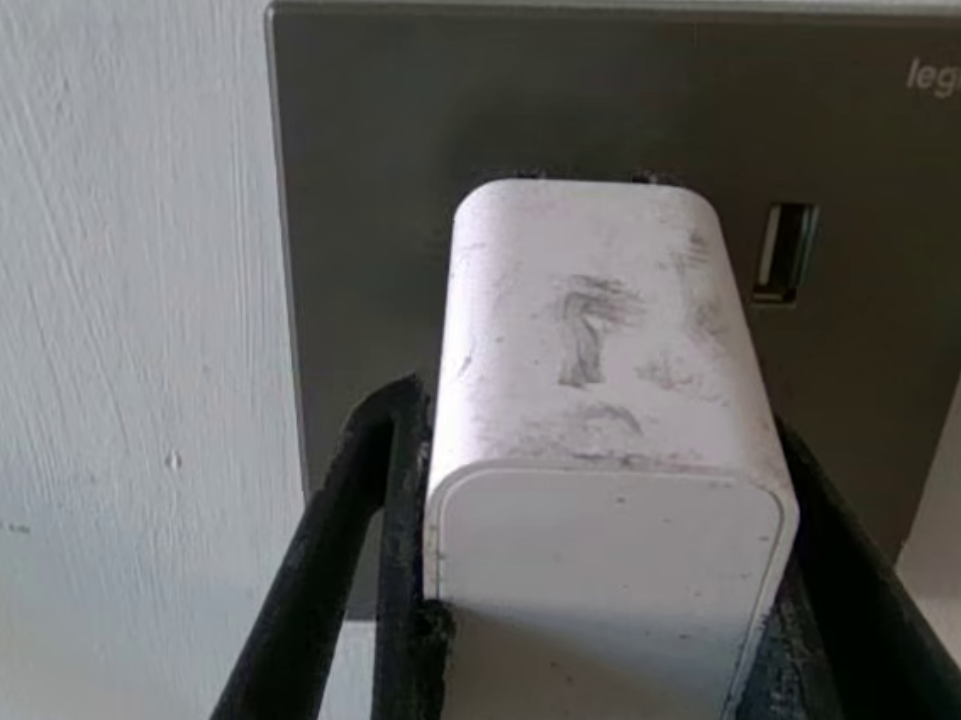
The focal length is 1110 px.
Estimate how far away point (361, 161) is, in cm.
13.1
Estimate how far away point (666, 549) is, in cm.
9.5
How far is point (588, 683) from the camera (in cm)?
10.5
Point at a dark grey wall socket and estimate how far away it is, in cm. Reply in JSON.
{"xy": [843, 117], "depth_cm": 12.8}
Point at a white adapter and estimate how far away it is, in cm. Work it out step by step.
Position in the image: (609, 498)
Edges: (427, 510), (794, 524)
Size in the image = √((794 - 427)² + (524 - 510)²) = 367 px
True size ≈ 3.1 cm
Distance = focal length × true size / size in the image = 1110 × 3.1 / 367 = 9.4 cm
